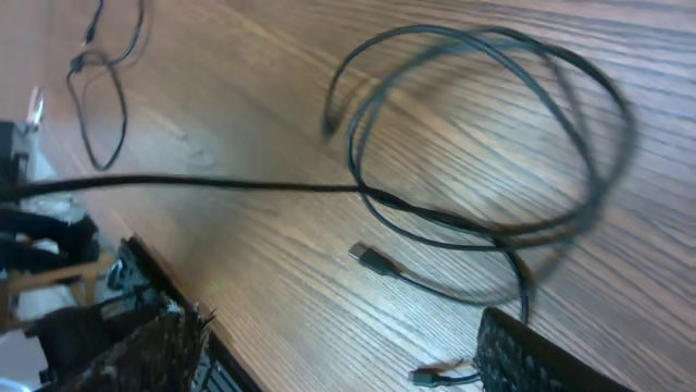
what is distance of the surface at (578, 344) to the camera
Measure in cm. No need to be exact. ~23 cm.
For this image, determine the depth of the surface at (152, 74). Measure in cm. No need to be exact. ~48 cm.
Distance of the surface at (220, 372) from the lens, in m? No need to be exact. ~0.43 m.
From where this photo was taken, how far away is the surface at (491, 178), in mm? ~254 mm.
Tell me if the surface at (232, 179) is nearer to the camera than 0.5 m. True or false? True.
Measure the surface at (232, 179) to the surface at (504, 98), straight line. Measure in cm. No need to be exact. ~30 cm.
